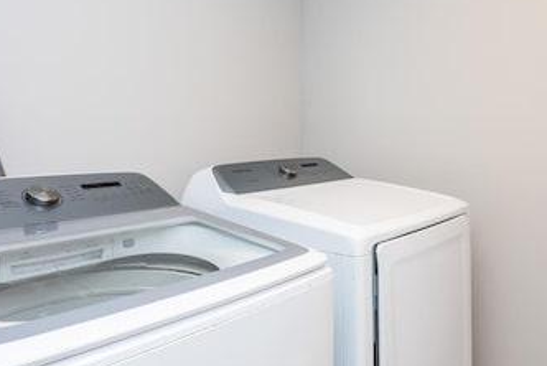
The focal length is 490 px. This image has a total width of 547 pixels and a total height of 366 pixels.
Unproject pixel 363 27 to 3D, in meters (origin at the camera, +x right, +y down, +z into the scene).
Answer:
(0.42, -0.72, 2.16)

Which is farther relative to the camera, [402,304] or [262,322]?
[402,304]

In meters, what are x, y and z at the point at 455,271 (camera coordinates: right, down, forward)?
(0.62, 0.30, 1.59)

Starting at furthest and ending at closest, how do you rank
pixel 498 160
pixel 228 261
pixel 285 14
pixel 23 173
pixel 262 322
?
1. pixel 285 14
2. pixel 498 160
3. pixel 23 173
4. pixel 228 261
5. pixel 262 322

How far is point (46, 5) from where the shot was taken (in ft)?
4.98

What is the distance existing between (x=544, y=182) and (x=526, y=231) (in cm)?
21

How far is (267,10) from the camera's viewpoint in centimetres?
220

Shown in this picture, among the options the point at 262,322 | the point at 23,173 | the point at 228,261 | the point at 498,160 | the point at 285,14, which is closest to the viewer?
the point at 262,322

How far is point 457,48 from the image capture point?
6.19 feet

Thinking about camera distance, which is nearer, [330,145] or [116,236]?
[116,236]

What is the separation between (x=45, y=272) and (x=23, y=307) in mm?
97

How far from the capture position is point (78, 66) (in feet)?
5.26

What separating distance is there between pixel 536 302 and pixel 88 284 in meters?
1.56

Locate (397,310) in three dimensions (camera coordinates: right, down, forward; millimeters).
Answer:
(345, 347, 1320)

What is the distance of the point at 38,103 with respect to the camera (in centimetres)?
154

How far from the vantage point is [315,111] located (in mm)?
2382

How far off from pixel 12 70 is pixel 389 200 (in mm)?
1182

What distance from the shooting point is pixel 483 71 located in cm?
182

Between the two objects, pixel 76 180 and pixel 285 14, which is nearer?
pixel 76 180

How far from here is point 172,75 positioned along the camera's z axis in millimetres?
1847

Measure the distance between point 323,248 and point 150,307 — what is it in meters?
0.56

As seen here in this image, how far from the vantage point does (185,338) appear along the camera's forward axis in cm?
81

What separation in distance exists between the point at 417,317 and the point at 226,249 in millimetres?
605
